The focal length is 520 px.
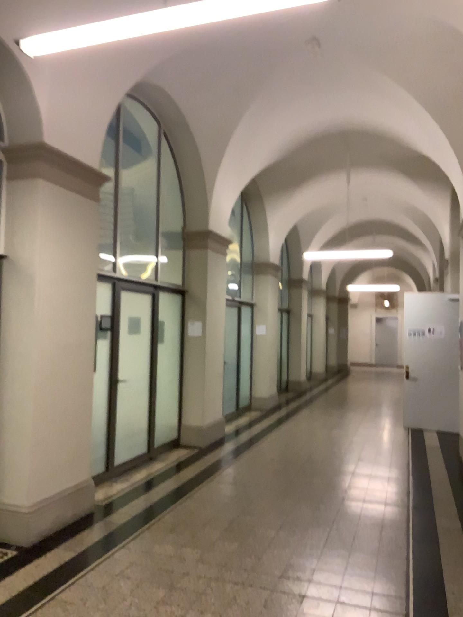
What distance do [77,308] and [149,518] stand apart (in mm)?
1838

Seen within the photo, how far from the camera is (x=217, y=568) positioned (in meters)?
3.49

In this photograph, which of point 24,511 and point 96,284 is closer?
point 24,511

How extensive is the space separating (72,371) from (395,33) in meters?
4.04

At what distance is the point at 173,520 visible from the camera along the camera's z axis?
13.7ft

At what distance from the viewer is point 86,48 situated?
4203 mm

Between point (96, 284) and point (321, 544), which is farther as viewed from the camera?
point (96, 284)

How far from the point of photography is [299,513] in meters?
4.49

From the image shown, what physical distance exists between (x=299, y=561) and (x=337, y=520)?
0.83 m

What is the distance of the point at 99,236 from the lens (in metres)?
4.84

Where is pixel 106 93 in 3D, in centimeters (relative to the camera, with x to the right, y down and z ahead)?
(-111, -186, 463)

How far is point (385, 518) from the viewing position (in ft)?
14.2

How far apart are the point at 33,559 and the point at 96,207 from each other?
9.61 feet

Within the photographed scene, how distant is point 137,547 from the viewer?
3.83 m

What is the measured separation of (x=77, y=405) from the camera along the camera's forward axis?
4.44 meters

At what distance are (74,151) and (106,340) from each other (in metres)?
1.71

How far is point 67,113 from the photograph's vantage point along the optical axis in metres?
4.30

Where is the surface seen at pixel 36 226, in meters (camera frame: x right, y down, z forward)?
(-1.53, -0.59, 4.07)

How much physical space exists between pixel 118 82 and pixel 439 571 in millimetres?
4723

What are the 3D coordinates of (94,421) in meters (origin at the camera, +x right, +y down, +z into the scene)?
(-1.27, 1.12, 4.80)
